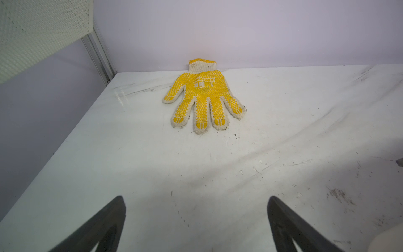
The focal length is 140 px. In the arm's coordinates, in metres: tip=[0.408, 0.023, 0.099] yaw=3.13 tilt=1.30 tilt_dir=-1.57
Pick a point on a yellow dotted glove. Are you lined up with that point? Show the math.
Yellow dotted glove: pixel (205, 96)
Where the gripper would land if lowered straight down: (203, 234)
Error right in the picture ≈ 0.010 m
Error up in the picture ≈ 0.221 m
Picture right, in the arm's axes = (cos(yaw), sin(yaw)) = (cos(3.13), sin(3.13)) = (-1.000, 0.012)
Picture up, in the arm's axes = (-sin(yaw), cos(yaw)) = (-0.012, -1.000)
Move = error right × picture right + error up × picture up = 0.010 × (-1.000, 0.012) + 0.221 × (-0.012, -1.000) = (-0.013, -0.221) m
Target = tip + move = (0.408, 0.023) + (-0.013, -0.221) = (0.395, -0.198) m
Distance to move = √((-0.013)² + (-0.221)²) = 0.221 m
Lined up (within 0.02 m)? 0.221 ≥ 0.02, so no
